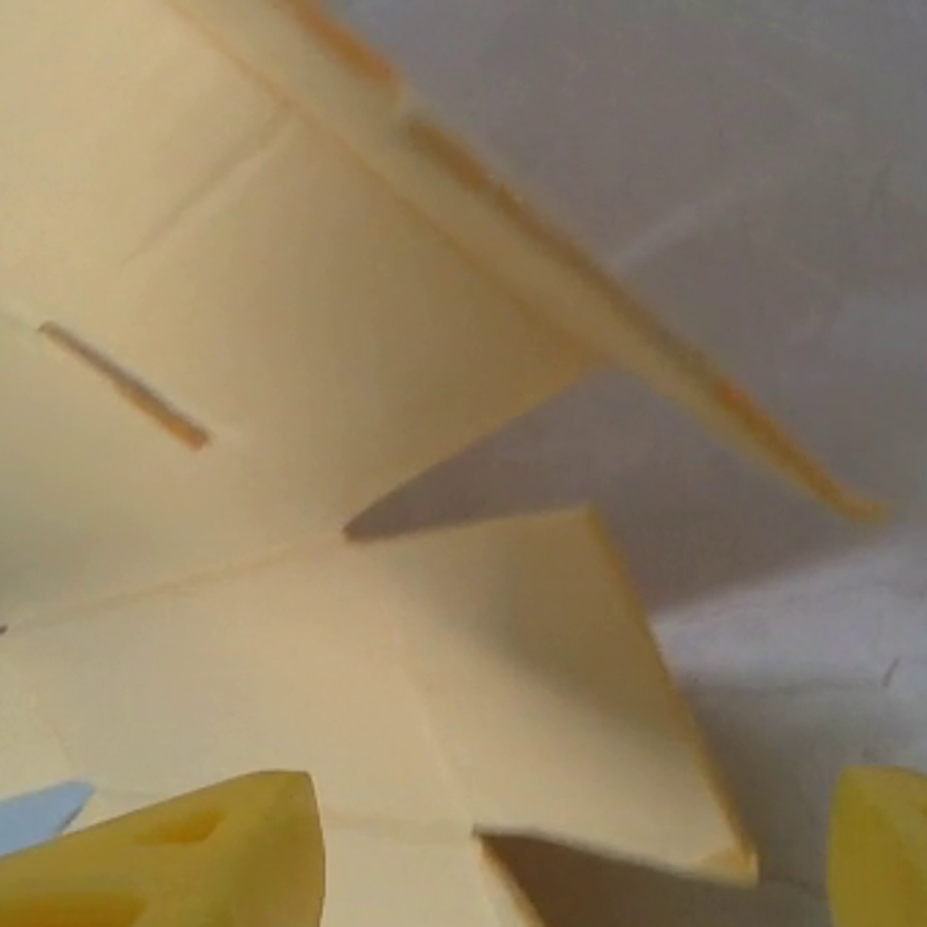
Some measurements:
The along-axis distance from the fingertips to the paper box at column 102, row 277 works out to 2.9 centimetres.
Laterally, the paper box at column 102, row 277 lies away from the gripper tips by 4.4 centimetres to the left.
